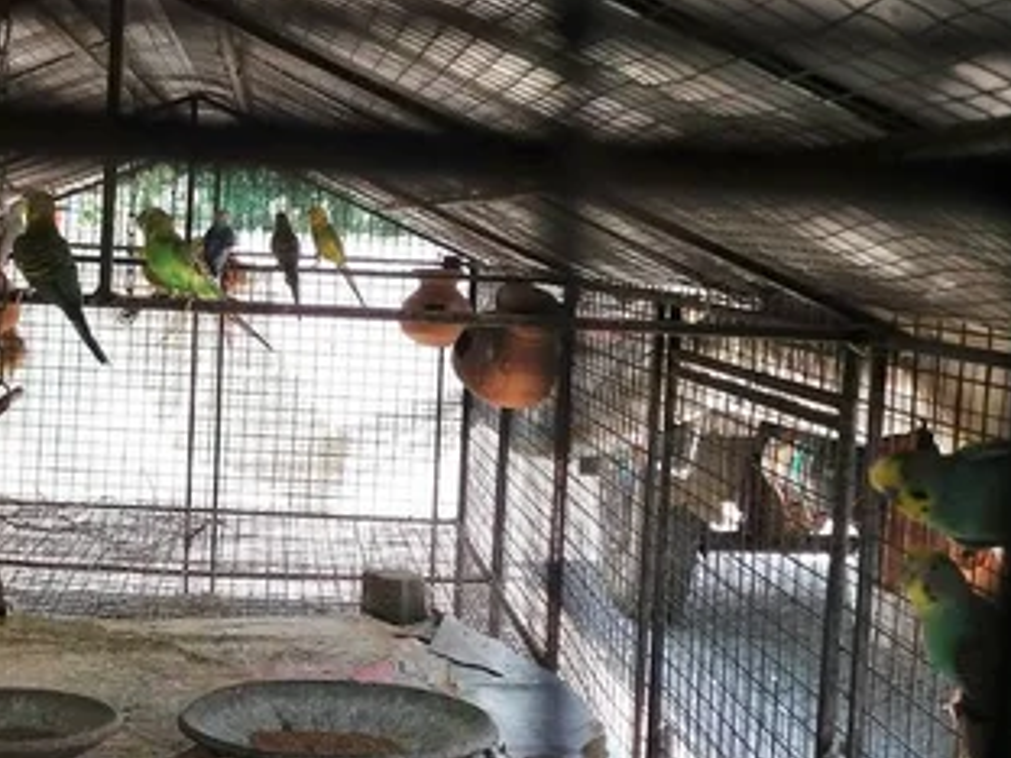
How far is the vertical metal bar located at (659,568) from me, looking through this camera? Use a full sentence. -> From the viewpoint of this photo, the vertical metal bar located at (659,568) is 242.3cm away.
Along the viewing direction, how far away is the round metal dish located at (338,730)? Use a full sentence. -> Seen from the camera, the round metal dish located at (338,730) lies at a depth of 230.0cm.
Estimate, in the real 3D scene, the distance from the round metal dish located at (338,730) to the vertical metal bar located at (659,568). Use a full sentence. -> Measured point to point, the round metal dish located at (338,730) and the vertical metal bar located at (659,568) are 42.1cm apart.
